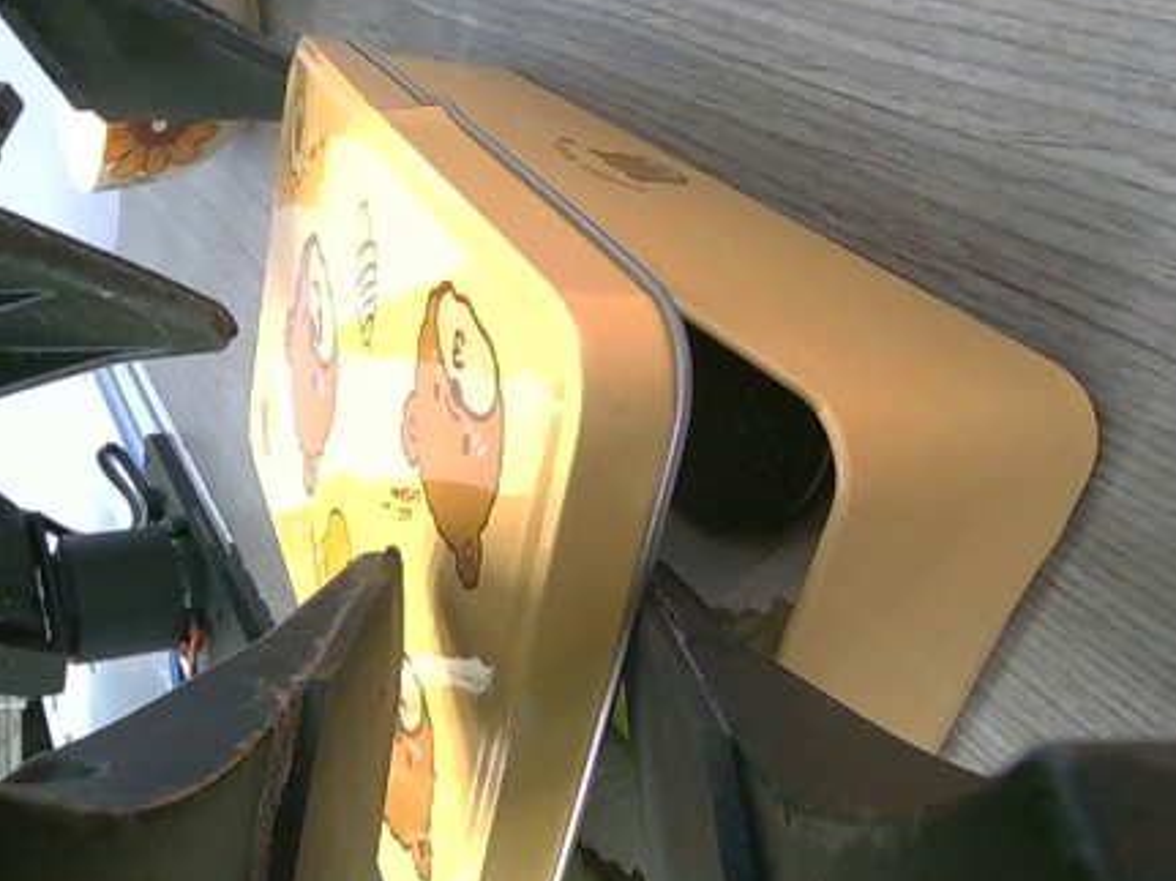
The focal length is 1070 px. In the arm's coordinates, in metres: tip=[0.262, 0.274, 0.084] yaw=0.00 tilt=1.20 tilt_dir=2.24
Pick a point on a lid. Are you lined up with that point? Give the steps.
Lid: at (465, 484)
Spot straight below the gripper: (505, 583)
Error right in the picture ≈ 0.001 m
Error up in the picture ≈ 0.014 m
Picture right, in the arm's axes = (cos(yaw), sin(yaw)) = (cos(0.00), sin(0.00)) = (1.000, 0.000)
Picture up, in the arm's axes = (-sin(yaw), cos(yaw)) = (0.000, 1.000)
Move = error right × picture right + error up × picture up = 0.001 × (1.000, 0.000) + 0.014 × (0.000, 1.000) = (0.001, 0.014) m
Target = tip + move = (0.262, 0.274) + (0.001, 0.014) = (0.263, 0.288) m
Distance to move = √(0.001² + 0.014²) = 0.014 m
Lined up (within 0.02 m)? 0.014 < 0.02, so yes
